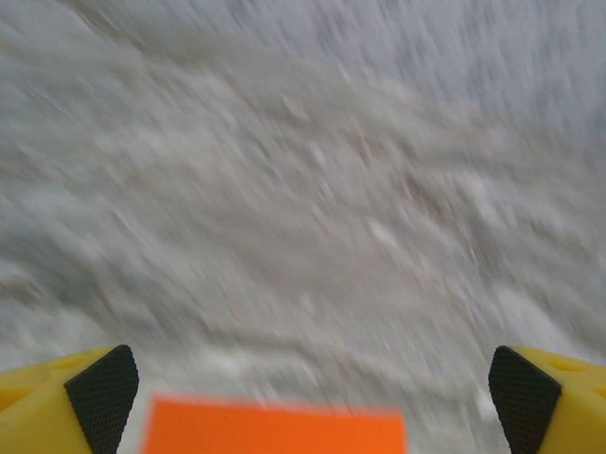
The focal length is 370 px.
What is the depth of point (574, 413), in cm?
6.5
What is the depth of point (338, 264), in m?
0.347
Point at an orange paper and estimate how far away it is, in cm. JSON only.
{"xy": [186, 426], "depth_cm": 24.9}
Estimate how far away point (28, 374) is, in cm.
7.4
